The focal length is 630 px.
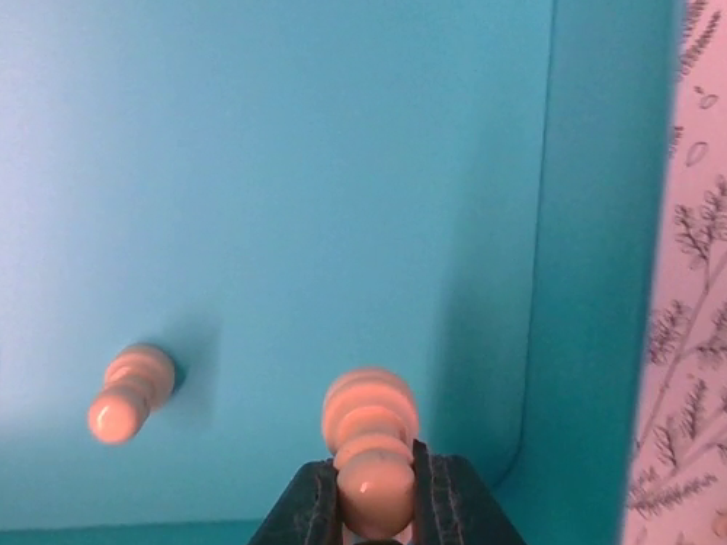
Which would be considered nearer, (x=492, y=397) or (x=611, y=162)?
(x=611, y=162)

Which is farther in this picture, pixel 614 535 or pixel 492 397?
pixel 492 397

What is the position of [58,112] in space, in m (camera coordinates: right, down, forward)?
(-0.068, -0.036, 0.140)

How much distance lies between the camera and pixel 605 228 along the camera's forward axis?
4.67 inches

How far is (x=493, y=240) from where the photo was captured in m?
0.156

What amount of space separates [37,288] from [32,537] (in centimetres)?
6.4

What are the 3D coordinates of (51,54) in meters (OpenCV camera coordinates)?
(-0.069, -0.048, 0.137)

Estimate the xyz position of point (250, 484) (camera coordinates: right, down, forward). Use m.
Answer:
(-0.029, 0.056, 0.163)

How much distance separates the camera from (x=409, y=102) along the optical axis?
0.483ft

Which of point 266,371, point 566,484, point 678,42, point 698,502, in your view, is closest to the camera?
point 678,42

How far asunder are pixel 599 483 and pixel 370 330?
0.064 meters

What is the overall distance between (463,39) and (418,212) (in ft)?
0.137

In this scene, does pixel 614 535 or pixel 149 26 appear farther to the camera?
pixel 149 26

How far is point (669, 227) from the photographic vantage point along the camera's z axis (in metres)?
0.162

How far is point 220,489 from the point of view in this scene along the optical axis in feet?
0.534

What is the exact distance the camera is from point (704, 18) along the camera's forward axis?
0.151 meters

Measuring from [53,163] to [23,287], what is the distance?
3.0 centimetres

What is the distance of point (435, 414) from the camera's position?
164 mm

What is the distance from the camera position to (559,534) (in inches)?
5.39

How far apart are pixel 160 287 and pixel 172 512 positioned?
60 mm

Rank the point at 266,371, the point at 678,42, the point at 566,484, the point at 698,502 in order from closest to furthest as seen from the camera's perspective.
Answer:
1. the point at 678,42
2. the point at 566,484
3. the point at 266,371
4. the point at 698,502

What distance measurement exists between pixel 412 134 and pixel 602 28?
0.047m

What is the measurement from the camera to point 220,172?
0.480 ft
